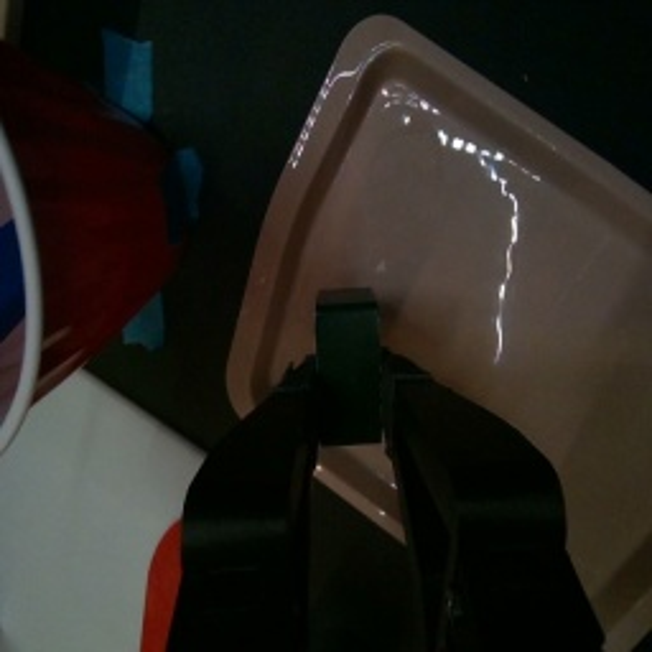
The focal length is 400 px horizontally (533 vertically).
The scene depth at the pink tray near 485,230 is 6.0in.
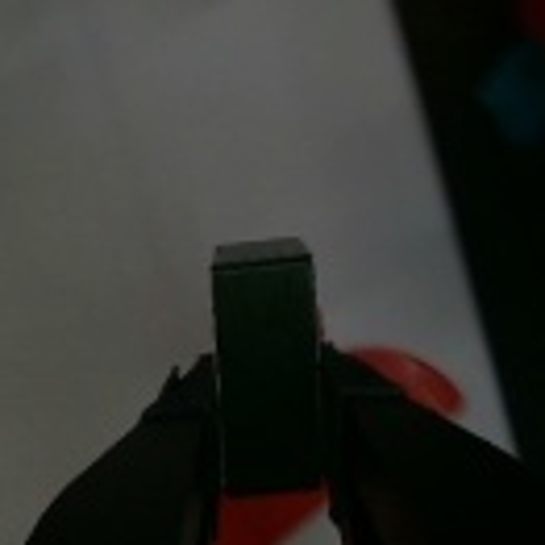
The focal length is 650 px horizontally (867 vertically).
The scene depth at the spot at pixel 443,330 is 10.0in.
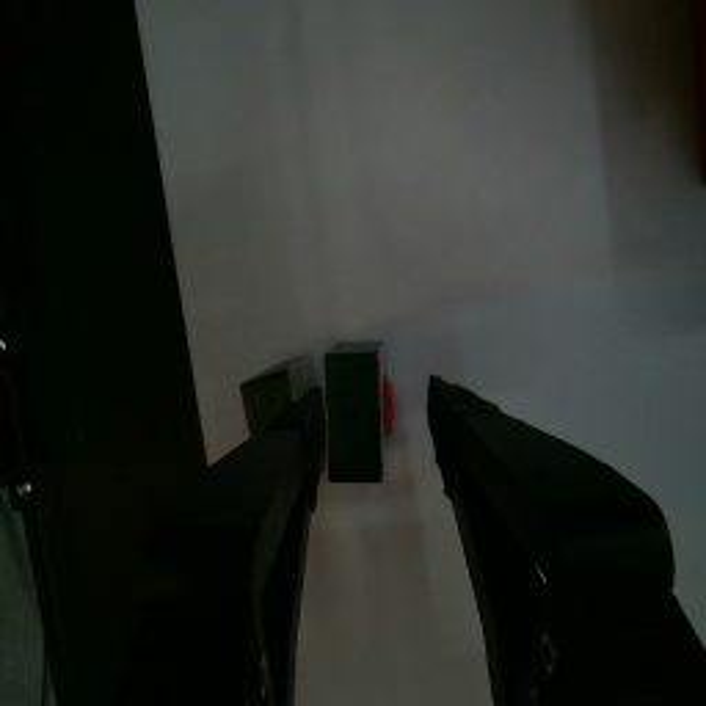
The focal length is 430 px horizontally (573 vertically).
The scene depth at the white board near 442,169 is 6.9in.
